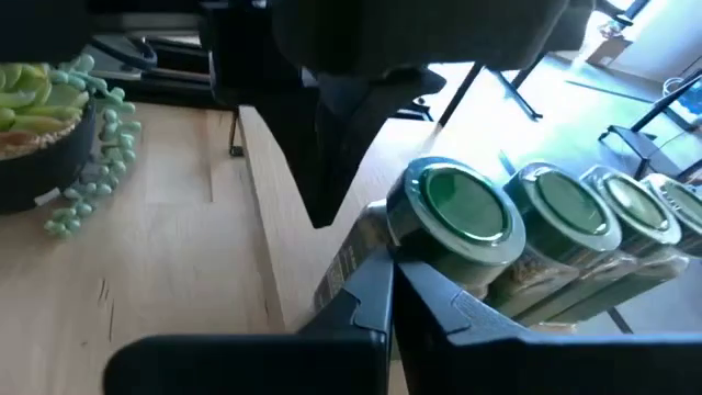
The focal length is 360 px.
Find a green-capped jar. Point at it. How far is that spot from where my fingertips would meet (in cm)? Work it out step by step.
Where the fingertips would meet: at (391, 258), depth ≈ 10.9 cm
Green-capped jar: at (454, 219), depth ≈ 10.6 cm
Forward = object depth - fingertip depth = 10.6 - 10.9 = -0.3 cm
Right of the fingertips ≈ 1.9 cm
Down from the fingertips ≈ -1.2 cm
Distance = √(forward² + right² + down²) = √((-0.3)² + 1.9² + (-1.2)²) = 2.3 cm
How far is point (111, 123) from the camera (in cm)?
23.2
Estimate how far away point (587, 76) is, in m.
3.691
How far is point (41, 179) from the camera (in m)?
0.186
